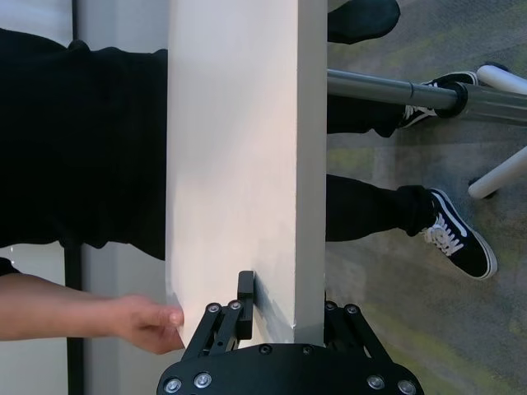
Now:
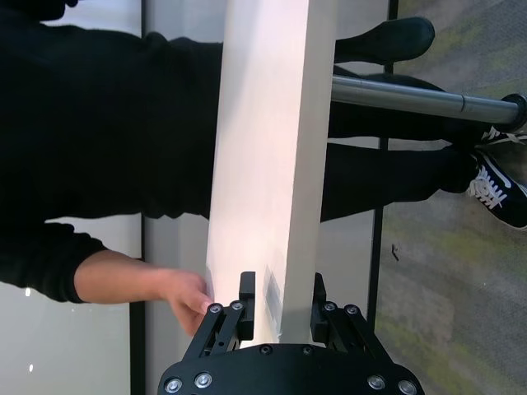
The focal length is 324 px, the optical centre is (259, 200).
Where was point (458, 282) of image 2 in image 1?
[369, 251]
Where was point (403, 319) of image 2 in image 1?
[329, 290]
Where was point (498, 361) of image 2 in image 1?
[397, 313]
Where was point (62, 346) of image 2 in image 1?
out of view
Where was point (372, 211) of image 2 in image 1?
hidden
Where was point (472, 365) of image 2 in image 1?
[379, 320]
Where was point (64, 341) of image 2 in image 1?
out of view
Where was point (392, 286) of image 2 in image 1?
hidden
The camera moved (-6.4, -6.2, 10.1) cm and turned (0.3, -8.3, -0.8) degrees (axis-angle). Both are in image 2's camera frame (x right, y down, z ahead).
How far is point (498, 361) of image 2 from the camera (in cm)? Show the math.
Match in image 1: (397, 313)
Lens distortion: small
Without the rotation = (397, 313) rotated by (-0.3, 8.3, 0.8) degrees = (455, 326)
Disparity in x = 455 − 498 = -43 px
Pixels from centre = 455 − 259 = 196 px
Depth = (focal length × move right − pixels from centre × move ahead) / disparity = (324 × (-6.4) − 196 × 10.1) / (-43) = (-2073.6 − 1979.6) / (-43) = -4053.2 / (-43) = 94.3 cm
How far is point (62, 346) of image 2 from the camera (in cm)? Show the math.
Match in image 1: out of view, so can't triangulate
Estimated depth ≈ 111.3 cm
